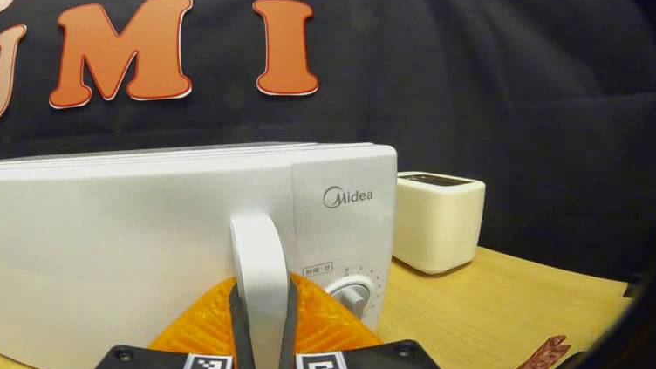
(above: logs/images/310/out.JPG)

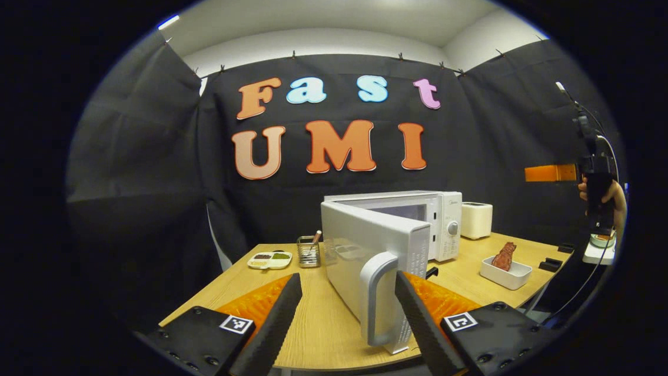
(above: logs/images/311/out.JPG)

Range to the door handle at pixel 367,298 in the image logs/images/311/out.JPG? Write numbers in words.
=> Sixteen centimetres.
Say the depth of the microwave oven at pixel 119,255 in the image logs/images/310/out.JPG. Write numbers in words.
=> Twelve centimetres.
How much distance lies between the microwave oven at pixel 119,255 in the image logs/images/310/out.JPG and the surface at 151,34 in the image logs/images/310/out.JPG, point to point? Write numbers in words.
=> Sixty-five centimetres.
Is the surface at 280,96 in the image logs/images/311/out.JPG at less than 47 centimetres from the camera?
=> No.
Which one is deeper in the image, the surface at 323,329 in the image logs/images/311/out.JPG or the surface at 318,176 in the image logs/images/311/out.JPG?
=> The surface at 318,176 in the image logs/images/311/out.JPG.
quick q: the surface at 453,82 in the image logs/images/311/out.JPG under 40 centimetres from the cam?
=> No.
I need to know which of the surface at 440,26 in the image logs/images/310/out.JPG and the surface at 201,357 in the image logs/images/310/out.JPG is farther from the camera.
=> The surface at 440,26 in the image logs/images/310/out.JPG.
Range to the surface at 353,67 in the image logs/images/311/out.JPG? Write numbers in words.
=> One hundred three centimetres.
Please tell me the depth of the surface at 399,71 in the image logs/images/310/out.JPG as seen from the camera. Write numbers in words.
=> Seventy-five centimetres.
